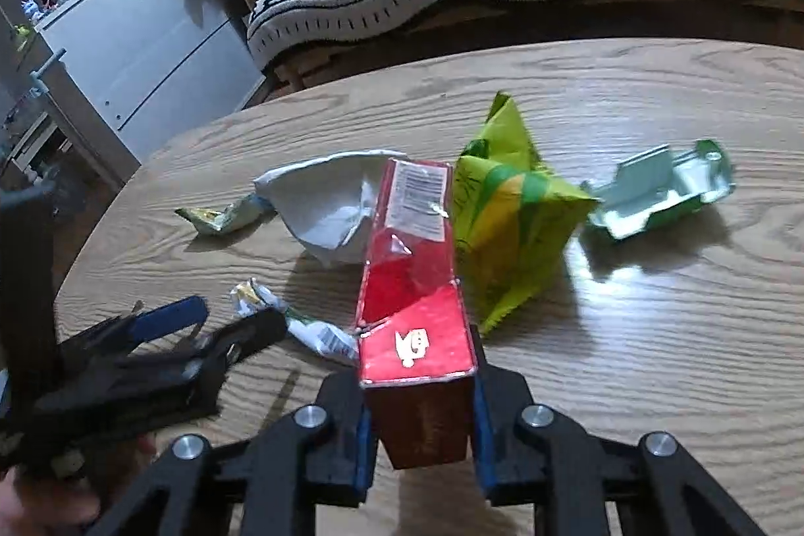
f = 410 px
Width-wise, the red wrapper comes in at 26 millimetres.
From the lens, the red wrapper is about 88 millimetres away.
